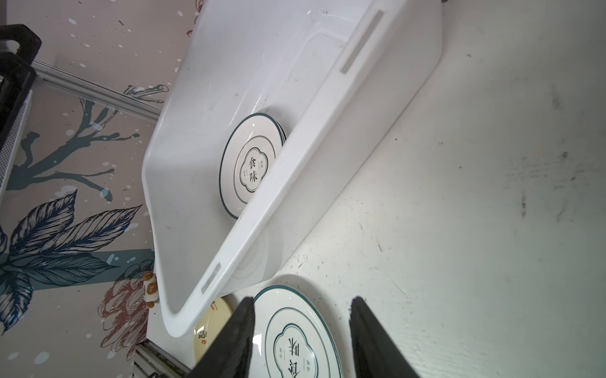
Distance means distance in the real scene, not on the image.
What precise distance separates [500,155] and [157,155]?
48.3cm

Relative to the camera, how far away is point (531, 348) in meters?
0.161

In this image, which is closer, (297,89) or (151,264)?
(297,89)

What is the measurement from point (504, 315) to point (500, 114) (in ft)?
0.533

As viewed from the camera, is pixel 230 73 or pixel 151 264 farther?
pixel 151 264

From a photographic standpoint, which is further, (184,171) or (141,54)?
(141,54)

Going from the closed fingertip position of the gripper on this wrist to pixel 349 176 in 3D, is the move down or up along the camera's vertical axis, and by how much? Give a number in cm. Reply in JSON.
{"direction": "up", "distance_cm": 6.1}

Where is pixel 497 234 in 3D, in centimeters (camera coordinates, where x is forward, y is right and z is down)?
(18.3, 16.9, 3.9)

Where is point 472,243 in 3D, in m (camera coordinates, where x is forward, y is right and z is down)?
(0.192, 0.155, 0.049)

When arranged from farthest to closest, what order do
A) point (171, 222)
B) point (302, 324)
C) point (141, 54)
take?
1. point (141, 54)
2. point (171, 222)
3. point (302, 324)

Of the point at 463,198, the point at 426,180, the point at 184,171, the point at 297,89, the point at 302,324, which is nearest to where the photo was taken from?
the point at 463,198

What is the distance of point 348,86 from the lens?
128 millimetres

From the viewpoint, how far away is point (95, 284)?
2.029 feet

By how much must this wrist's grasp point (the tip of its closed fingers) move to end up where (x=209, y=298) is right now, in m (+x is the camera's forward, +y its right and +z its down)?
(0.097, -0.082, 0.044)

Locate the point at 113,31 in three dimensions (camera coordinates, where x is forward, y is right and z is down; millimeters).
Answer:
(520, -462, -355)

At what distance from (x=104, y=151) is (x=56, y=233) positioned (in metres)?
0.252

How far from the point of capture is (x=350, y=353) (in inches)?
9.67

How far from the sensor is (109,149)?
0.695 m

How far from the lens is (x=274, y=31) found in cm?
36.9

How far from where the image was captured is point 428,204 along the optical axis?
0.718 ft

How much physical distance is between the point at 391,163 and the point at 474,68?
0.114 metres

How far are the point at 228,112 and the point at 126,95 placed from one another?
0.574 metres

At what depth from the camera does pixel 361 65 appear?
12.4 cm

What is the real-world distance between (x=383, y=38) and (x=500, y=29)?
0.178 m

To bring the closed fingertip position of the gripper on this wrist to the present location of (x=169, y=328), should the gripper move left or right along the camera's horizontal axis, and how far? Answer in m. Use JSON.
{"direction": "left", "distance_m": 0.141}

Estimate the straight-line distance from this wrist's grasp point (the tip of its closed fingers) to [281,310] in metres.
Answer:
0.249

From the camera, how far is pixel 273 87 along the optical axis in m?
0.407
